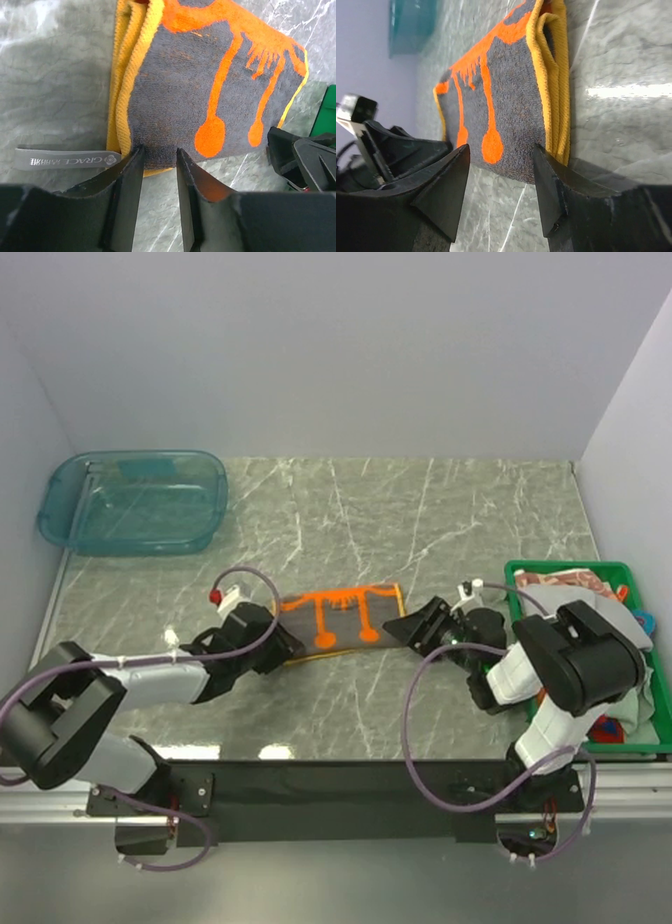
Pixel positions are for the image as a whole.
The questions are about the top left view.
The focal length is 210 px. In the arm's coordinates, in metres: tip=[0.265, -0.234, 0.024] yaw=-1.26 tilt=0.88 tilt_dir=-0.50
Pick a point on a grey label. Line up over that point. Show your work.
Grey label: pixel (69, 158)
Where the gripper would land: (159, 151)
Gap right in the image ≈ -0.057 m
Gap up in the image ≈ 0.007 m (as if seen from straight overhead; perspective puts the point's pixel below the landing spot)
Image right, in the arm's axes = (cos(yaw), sin(yaw)) = (cos(-1.26), sin(-1.26)) = (0.306, -0.952)
Image up, in the arm's axes = (-sin(yaw), cos(yaw)) = (0.952, 0.306)
Move = gap right * image right + gap up * image up = -0.057 * (0.306, -0.952) + 0.007 * (0.952, 0.306) = (-0.011, 0.056) m
New position = tip + move = (0.265, -0.234) + (-0.011, 0.056) = (0.254, -0.178) m
Length of the move = sqrt((-0.011)^2 + 0.056^2) = 0.057 m
Lined up to begin with (within 0.02 m)? 0.057 >= 0.02, so no
